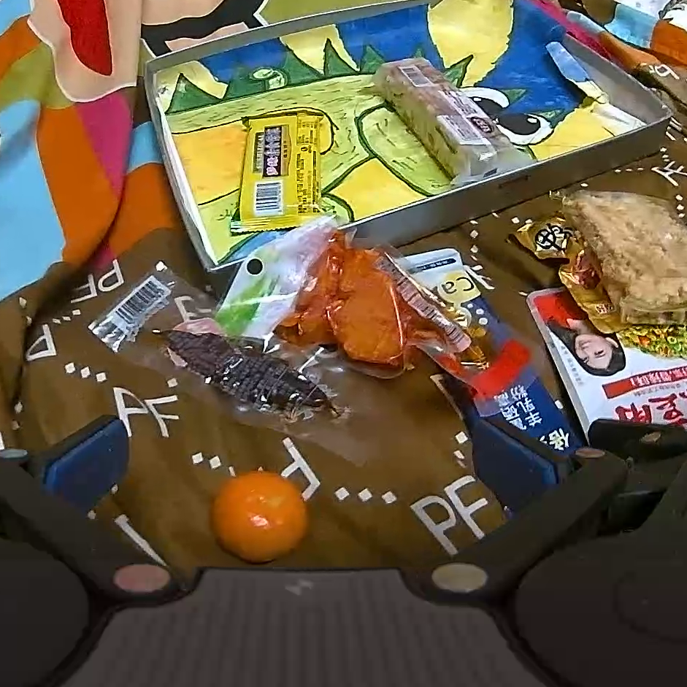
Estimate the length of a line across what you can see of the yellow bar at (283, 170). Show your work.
Physical size: about 5.0 cm
Opposite edges: (242, 167), (318, 174)
Size in pixels = sqrt((318 - 242)^2 + (174 - 167)^2) = 76 px
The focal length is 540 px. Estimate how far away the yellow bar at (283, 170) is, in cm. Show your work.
Distance from the camera = focal length * physical size / size in pixels = 540 * 5.0 / 76 = 35.5 cm
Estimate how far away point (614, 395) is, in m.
0.198
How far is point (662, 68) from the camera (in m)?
0.359
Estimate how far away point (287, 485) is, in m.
0.180
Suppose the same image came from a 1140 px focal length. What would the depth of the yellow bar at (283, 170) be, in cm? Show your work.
Distance from the camera = focal length * physical size / size in pixels = 1140 * 5.0 / 76 = 75.0 cm
